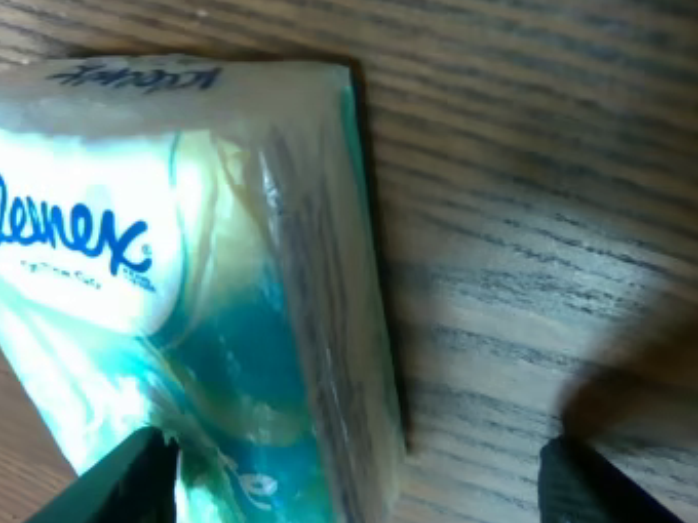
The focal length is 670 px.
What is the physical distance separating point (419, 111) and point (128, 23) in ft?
0.14

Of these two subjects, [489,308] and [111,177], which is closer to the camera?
[111,177]

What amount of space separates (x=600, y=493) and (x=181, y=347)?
1.93 inches

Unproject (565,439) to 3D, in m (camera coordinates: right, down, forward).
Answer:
(0.029, 0.024, 0.089)

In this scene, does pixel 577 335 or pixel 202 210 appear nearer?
pixel 202 210

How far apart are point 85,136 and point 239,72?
0.02 m

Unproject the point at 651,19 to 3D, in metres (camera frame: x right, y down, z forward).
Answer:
(0.029, -0.023, 0.060)

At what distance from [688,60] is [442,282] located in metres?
0.04

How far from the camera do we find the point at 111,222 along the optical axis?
0.07 metres

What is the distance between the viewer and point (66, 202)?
0.226ft

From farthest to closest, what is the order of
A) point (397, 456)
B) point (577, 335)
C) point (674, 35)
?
point (397, 456)
point (577, 335)
point (674, 35)

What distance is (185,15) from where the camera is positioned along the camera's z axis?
8.3 centimetres

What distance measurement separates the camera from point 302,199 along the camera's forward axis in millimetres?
69

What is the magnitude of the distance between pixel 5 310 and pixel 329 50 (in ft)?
0.17

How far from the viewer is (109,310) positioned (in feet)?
0.25

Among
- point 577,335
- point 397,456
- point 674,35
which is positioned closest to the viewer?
point 674,35

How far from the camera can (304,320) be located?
72mm

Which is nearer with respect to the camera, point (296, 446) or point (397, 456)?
point (296, 446)

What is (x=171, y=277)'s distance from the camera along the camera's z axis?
0.07 m

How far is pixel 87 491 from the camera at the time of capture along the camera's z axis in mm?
77

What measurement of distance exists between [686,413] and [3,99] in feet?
0.30

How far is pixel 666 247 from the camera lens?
0.241ft

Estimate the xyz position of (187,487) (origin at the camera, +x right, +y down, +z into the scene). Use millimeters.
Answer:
(-23, 32, 98)
